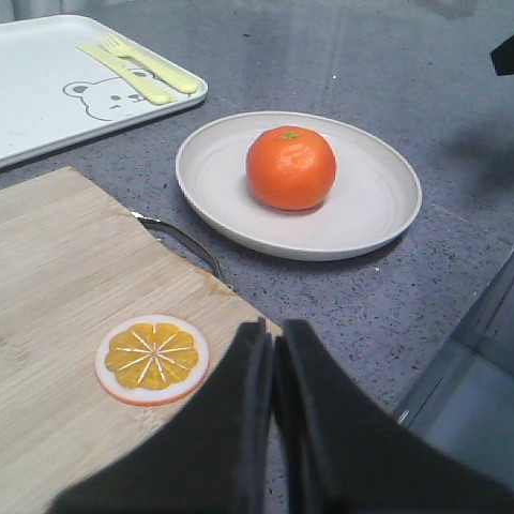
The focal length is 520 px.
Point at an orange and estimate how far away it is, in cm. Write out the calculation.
Location: (291, 167)
Opposite edges: (246, 168), (336, 168)
Span in the image = 336 − 246 = 90 px
True span ≈ 7.0 cm
Distance from the camera = focal length × true span ÷ span in the image = 520 × 7.0 ÷ 90 = 40.4 cm
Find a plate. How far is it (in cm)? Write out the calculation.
Location: (379, 205)
Opposite edges: (176, 167), (421, 205)
Span in the image = √((421 − 176)² + (205 − 167)²) = 248 px
True span ≈ 19.2 cm
Distance from the camera = focal length × true span ÷ span in the image = 520 × 19.2 ÷ 248 = 40.3 cm
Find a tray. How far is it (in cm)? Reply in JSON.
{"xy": [5, 96], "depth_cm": 50.6}
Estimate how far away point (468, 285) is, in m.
0.38
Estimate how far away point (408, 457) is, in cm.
6.8
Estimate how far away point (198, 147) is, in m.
0.45
